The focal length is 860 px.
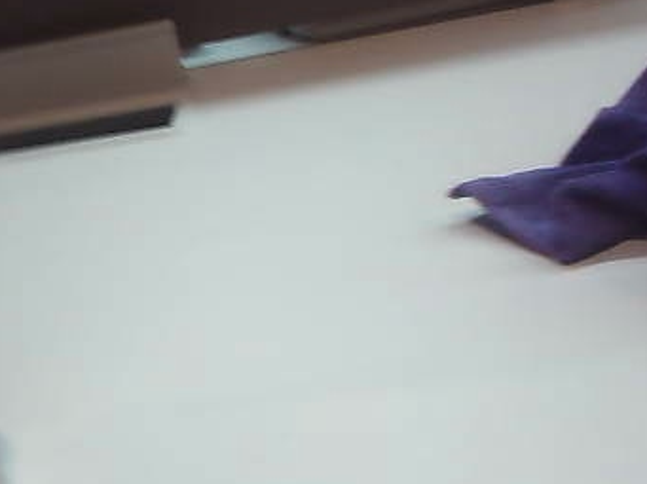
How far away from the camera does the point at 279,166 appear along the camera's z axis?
55.5 cm

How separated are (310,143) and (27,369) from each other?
0.841 feet

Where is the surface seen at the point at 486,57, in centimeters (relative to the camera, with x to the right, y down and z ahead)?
(11.8, -13.4, 66.0)

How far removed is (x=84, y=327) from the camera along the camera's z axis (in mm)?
426

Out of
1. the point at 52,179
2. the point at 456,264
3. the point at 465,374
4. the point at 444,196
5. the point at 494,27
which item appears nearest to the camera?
the point at 465,374

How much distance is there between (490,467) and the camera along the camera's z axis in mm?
300

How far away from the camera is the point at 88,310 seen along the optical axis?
44.0 cm

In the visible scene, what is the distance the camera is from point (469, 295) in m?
0.395

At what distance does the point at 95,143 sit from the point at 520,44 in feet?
1.073

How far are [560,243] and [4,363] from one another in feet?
0.888

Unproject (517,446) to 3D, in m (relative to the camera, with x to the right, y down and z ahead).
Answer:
(0.068, 0.072, 0.307)

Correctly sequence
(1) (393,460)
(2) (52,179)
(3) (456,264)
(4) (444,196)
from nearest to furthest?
(1) (393,460)
(3) (456,264)
(4) (444,196)
(2) (52,179)

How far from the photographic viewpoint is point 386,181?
0.510 m

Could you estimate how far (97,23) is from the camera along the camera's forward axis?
73.8cm

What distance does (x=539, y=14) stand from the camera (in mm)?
729

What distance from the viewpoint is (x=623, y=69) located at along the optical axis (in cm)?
59.6

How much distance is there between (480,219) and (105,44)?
40.4 cm

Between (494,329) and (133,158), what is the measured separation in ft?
1.099

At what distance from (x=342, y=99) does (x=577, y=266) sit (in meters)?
0.286

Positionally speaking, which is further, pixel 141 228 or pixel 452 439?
pixel 141 228

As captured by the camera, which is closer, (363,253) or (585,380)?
(585,380)

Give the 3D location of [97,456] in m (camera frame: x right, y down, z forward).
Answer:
(-0.091, 0.087, 0.338)

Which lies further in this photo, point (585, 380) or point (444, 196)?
point (444, 196)
